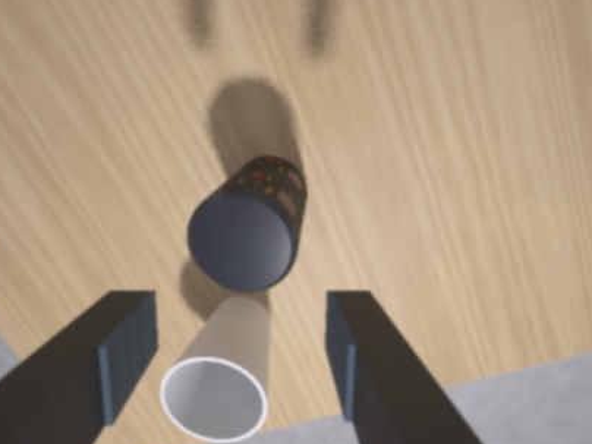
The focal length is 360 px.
Relative to the camera, the can @ (249, 226) sits at a depth of 202 mm.
distance from the can @ (249, 226) to the cup @ (217, 386) is roughly 196 mm
In the comparison between the surface at (293, 311) and the surface at (434, 150), the closer to the camera is the surface at (434, 150).
Straight-line distance, the surface at (293, 311) to the surface at (434, 150): 197 mm.
Comparing how far the cup @ (217, 386) and the surface at (559, 0) are from the camera, the farther is the cup @ (217, 386).
Comparing the surface at (274, 415) and the surface at (321, 186), the smaller distance from the camera belongs to the surface at (321, 186).
